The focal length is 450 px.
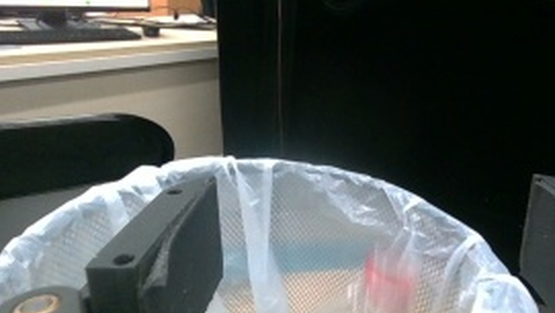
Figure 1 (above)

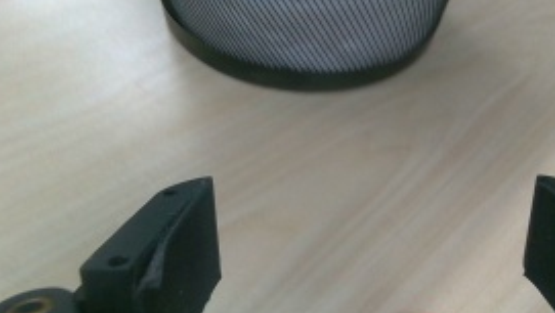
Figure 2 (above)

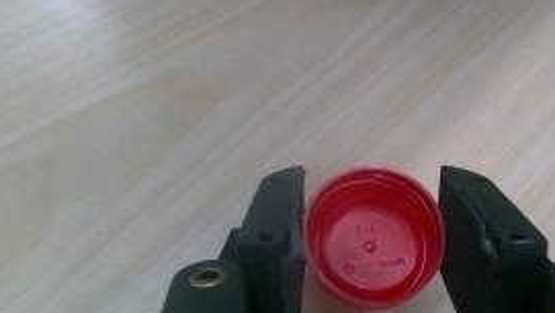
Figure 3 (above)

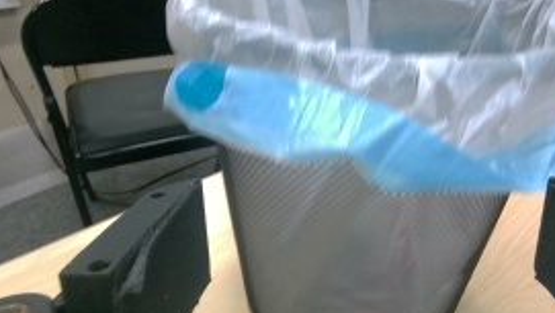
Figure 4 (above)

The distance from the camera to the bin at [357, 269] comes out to 25.7 cm.
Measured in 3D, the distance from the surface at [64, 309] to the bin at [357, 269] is 20.8 cm.
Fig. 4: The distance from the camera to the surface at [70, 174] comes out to 109.7 cm.
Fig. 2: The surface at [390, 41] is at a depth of 24.9 cm.
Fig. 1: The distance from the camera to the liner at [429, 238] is 25.5 cm.
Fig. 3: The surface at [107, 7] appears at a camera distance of 17.7 cm.
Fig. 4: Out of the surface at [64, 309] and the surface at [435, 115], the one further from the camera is the surface at [435, 115].
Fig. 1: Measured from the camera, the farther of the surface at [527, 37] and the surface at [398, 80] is the surface at [398, 80].
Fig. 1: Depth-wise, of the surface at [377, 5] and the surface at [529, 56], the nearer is the surface at [529, 56].
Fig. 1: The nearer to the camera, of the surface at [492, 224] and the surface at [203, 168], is the surface at [203, 168].
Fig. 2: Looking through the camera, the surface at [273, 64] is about 24.9 cm away.
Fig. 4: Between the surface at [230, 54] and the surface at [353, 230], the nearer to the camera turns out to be the surface at [230, 54].
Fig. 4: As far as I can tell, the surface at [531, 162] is 17.4 cm from the camera.
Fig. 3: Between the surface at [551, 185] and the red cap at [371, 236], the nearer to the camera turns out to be the red cap at [371, 236].
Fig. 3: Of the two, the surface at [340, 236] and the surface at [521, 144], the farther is the surface at [521, 144].
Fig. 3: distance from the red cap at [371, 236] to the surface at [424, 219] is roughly 1.2 cm
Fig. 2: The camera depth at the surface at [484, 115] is 25.6 cm.
